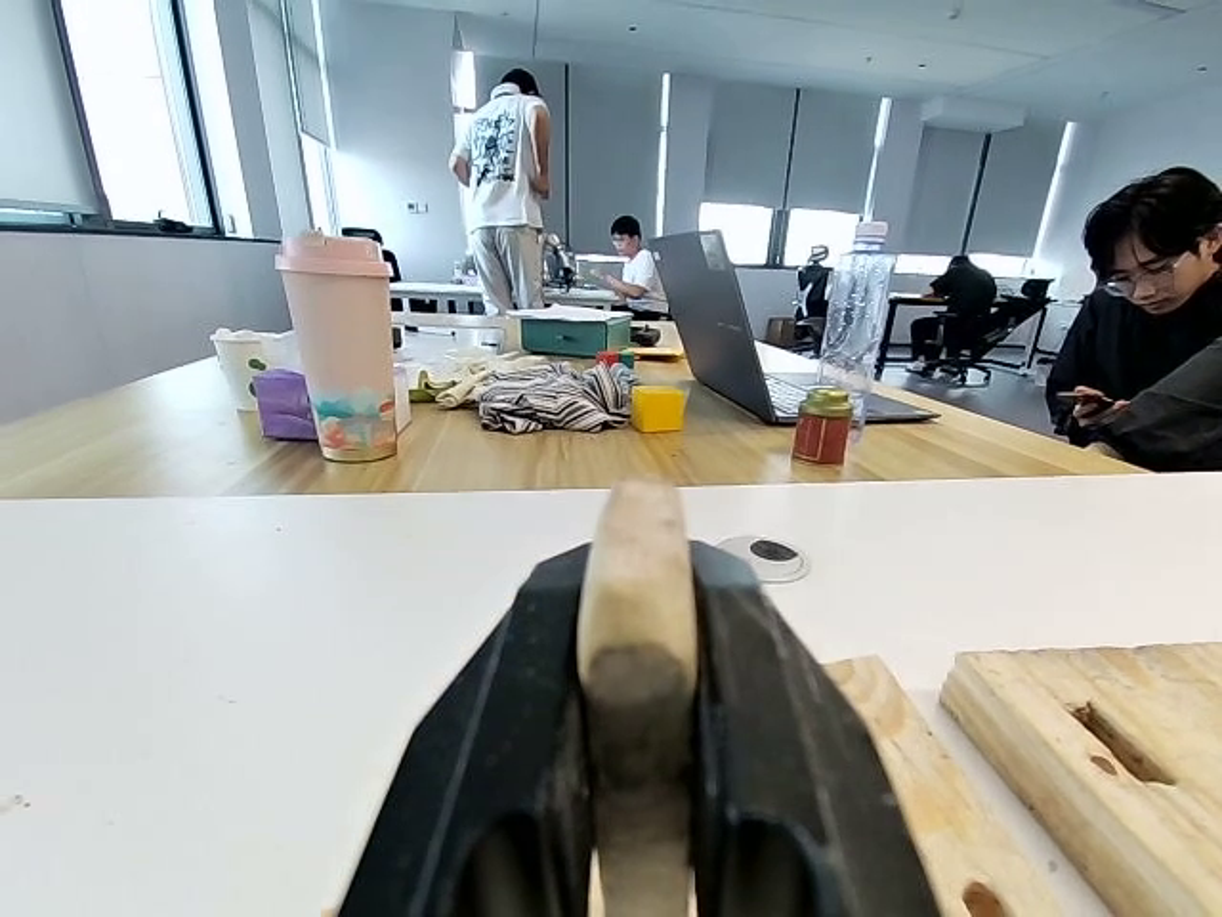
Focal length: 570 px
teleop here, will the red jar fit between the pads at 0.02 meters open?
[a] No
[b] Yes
[a]

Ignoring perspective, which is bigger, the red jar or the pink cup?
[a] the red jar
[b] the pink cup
[b]

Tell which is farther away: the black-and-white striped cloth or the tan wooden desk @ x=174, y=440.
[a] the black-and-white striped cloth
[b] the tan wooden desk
[a]

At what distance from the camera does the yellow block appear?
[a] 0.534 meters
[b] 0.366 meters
[a]

